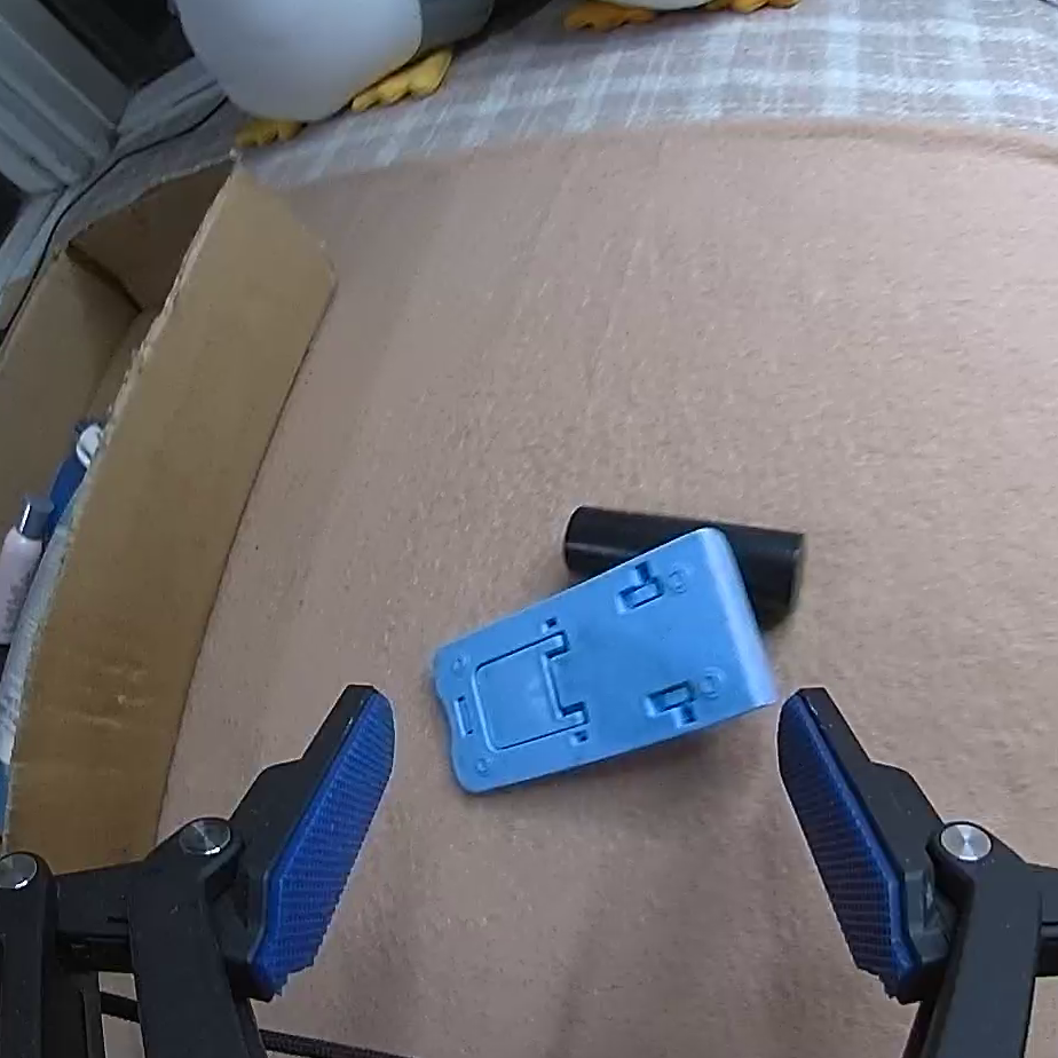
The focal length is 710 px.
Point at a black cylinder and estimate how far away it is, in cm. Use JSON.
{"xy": [768, 566], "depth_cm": 13.9}
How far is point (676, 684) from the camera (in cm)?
13.2
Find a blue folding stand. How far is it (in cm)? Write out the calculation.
Location: (603, 674)
Edges: (567, 589), (624, 753)
Size in pixels = √((624 − 567)² + (753 − 589)²) = 174 px
Physical size ≈ 3.7 cm
Depth = focal length × physical size ÷ size in pixels = 710 × 3.7 ÷ 174 = 15.1 cm
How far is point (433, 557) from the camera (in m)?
0.188
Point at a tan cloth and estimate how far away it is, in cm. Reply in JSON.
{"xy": [1037, 358], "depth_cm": 14.6}
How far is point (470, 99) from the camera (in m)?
0.277
